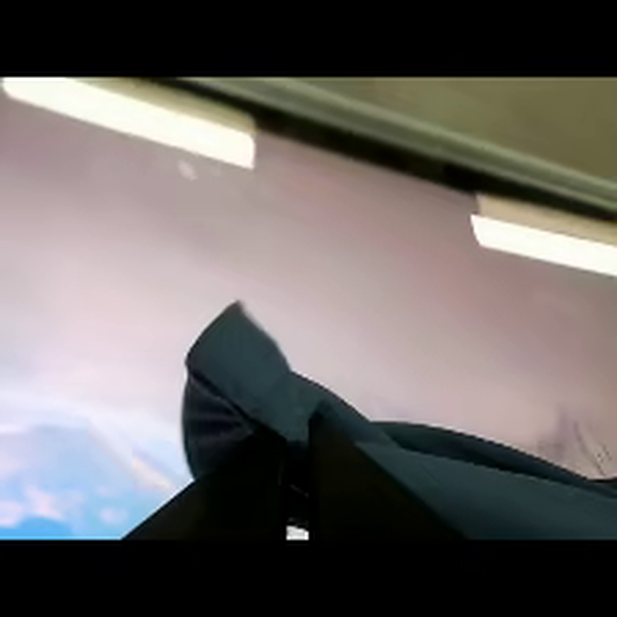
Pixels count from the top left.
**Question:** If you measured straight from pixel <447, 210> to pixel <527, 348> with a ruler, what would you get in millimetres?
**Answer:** 180

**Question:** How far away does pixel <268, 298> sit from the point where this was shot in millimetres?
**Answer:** 651

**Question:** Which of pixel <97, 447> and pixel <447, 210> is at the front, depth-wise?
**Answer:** pixel <97, 447>

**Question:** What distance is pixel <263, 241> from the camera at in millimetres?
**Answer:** 675

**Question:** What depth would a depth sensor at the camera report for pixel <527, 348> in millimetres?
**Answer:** 714

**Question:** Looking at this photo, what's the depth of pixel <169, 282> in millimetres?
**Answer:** 628

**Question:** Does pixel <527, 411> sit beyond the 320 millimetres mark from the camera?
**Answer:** yes

